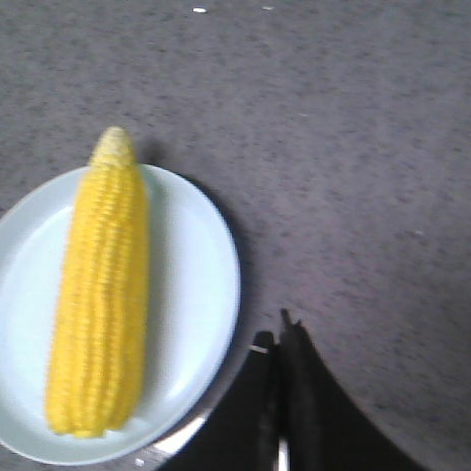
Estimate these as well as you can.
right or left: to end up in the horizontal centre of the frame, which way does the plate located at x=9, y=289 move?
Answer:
right
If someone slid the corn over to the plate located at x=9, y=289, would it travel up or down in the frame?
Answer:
up
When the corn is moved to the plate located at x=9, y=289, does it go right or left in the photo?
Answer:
left
